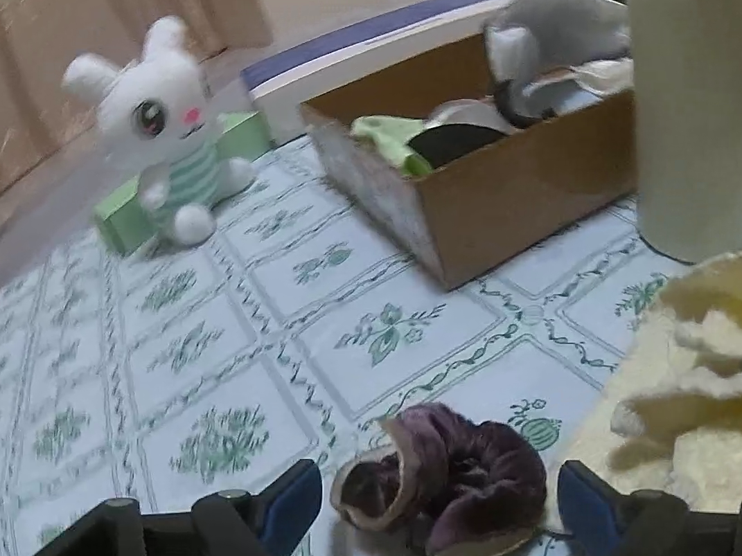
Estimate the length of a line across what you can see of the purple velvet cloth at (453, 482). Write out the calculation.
True span ~ 4.6 cm
Opposite edges: (412, 546), (493, 422)
Apparent span = sqrt((493 - 412)**2 + (546 - 422)**2) = 148 px
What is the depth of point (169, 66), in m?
0.325
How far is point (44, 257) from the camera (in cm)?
48.8
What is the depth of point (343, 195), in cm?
36.4
